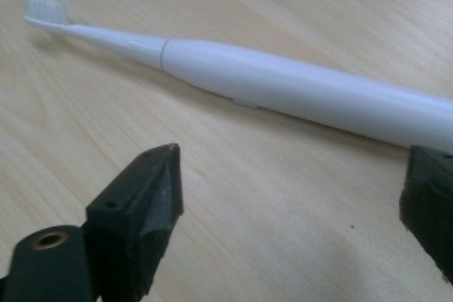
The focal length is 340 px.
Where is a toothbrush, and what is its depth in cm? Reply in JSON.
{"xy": [298, 91], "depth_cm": 14.8}
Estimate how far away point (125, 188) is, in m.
0.07
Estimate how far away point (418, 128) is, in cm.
14.0
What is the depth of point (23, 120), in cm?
15.6
